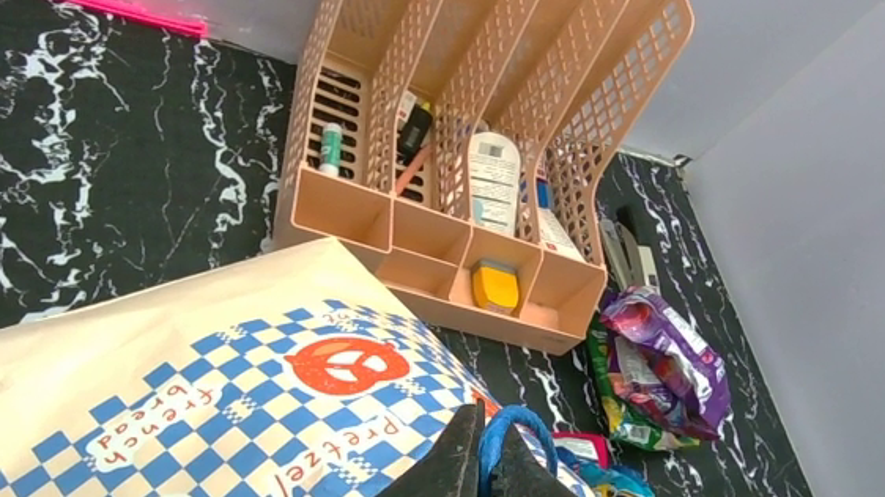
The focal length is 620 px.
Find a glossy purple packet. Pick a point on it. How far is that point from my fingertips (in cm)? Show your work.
Where the fingertips would meet: pixel (485, 419), depth ≈ 14.9 cm
Glossy purple packet: pixel (673, 376), depth ≈ 62.9 cm
Forward = object depth - fingertip depth = 62.9 - 14.9 = 48.0 cm
Right of the fingertips ≈ 18.6 cm
Down from the fingertips ≈ 1.8 cm
Distance = √(forward² + right² + down²) = √(48.0² + 18.6² + 1.8²) = 51.5 cm
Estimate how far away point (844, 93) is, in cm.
84.9
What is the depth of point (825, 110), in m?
0.869
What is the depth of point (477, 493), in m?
0.094
